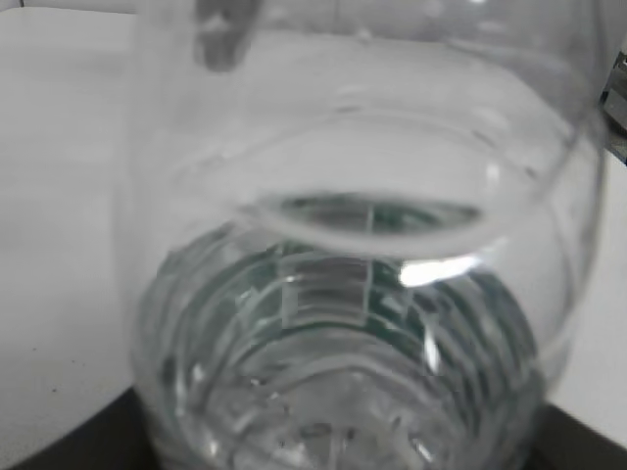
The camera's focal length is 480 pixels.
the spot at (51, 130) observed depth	31.9 centimeters
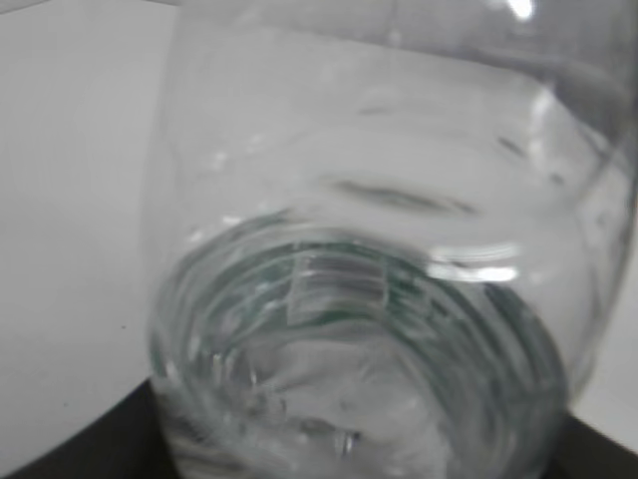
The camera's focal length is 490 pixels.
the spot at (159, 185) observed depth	27.0 centimeters
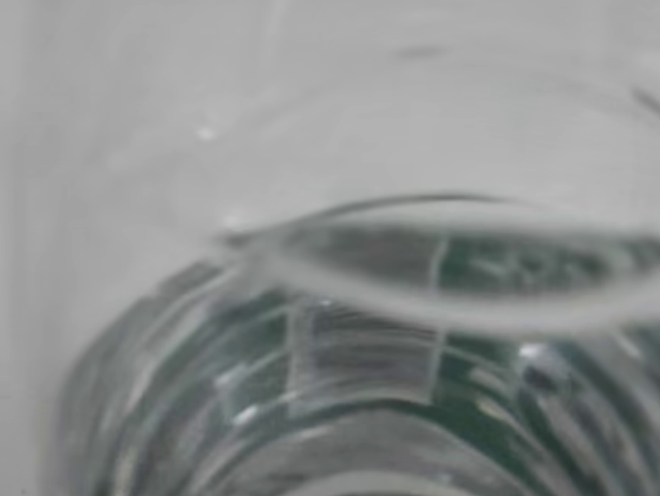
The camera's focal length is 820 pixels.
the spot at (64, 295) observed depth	23.1 centimeters
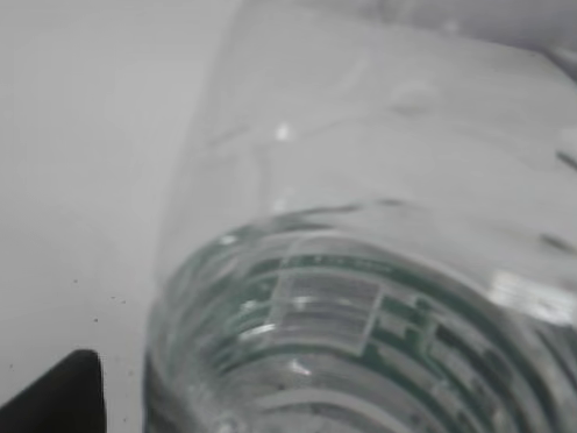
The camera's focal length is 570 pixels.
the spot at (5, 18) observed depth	42.2 centimeters
